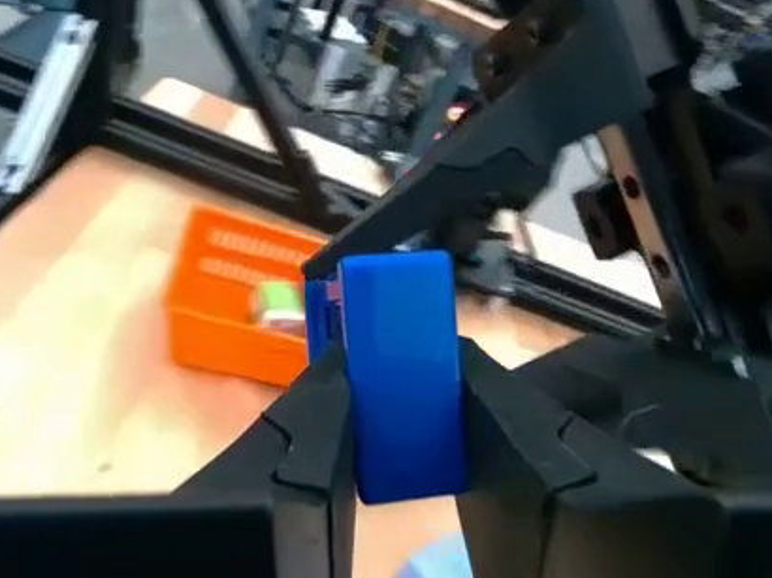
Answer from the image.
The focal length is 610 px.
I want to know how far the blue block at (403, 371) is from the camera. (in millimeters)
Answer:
88
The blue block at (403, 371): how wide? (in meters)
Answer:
0.016
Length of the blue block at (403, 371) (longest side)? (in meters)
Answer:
0.035
